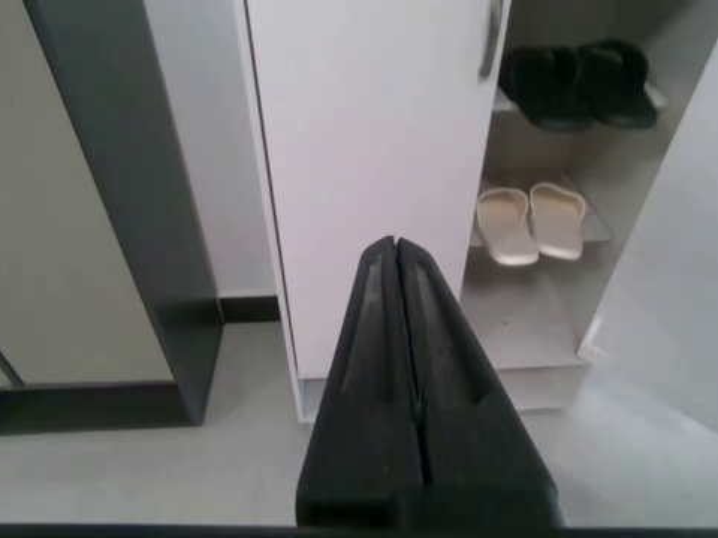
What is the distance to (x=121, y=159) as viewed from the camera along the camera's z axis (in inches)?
23.00

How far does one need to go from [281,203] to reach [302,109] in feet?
0.375

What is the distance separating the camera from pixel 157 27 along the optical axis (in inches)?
27.05

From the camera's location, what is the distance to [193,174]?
0.829 m

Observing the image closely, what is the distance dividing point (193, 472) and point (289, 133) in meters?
0.593

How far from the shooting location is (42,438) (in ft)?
2.782

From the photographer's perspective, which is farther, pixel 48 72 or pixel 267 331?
pixel 267 331

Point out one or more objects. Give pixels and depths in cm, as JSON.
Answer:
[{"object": "closed door", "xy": [373, 150], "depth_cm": 53.2}]

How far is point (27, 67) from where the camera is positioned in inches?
18.04

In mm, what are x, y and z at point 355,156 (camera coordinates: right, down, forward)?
(-5, -121, 534)

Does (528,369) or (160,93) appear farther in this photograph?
(528,369)

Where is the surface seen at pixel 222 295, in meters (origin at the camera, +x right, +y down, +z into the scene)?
(-0.277, 0.053, 1.004)

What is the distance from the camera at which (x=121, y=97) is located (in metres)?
0.587

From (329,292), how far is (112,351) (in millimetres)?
335

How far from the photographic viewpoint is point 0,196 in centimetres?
54.4

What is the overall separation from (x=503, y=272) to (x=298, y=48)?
0.612 meters

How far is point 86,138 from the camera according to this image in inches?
20.00

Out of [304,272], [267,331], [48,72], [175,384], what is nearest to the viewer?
[48,72]
